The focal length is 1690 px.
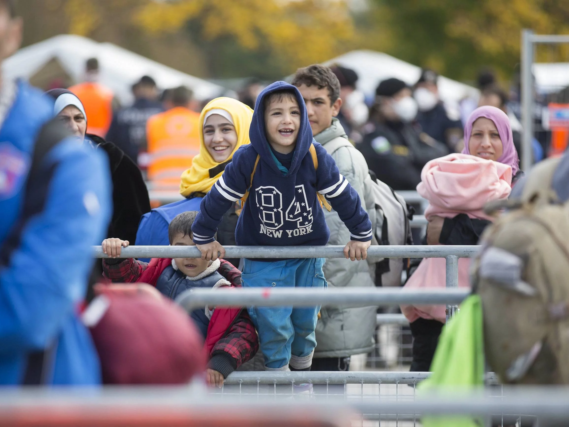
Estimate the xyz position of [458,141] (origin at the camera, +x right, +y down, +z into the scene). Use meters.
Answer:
(2.47, -1.03, 24.02)

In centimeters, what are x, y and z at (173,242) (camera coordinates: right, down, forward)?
(-67, 18, 1027)

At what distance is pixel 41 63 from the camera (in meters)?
35.1

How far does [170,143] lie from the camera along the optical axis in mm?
19710

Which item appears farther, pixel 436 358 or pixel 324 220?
pixel 324 220

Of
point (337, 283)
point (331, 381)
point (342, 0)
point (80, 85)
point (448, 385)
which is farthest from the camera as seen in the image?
point (342, 0)

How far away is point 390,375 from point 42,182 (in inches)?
160

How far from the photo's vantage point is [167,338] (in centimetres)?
523

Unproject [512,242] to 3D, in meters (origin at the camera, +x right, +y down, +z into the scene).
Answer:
(0.76, 0.10, 5.61)

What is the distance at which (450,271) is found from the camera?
8.78 metres

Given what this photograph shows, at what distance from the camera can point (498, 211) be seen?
9.17m

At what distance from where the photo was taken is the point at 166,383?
5.18 m

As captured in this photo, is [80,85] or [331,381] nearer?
[331,381]

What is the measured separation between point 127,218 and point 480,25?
1882 inches

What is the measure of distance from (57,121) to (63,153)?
288mm

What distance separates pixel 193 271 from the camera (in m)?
9.73

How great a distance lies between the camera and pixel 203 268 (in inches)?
387

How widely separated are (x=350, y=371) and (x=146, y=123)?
1620cm

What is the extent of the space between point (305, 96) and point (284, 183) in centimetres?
218

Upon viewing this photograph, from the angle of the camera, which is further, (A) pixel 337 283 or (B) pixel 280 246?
(A) pixel 337 283

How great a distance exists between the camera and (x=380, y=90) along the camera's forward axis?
71.3 ft

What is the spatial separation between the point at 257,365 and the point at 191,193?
1.61 metres

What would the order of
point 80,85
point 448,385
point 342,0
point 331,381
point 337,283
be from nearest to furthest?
point 448,385 → point 331,381 → point 337,283 → point 80,85 → point 342,0
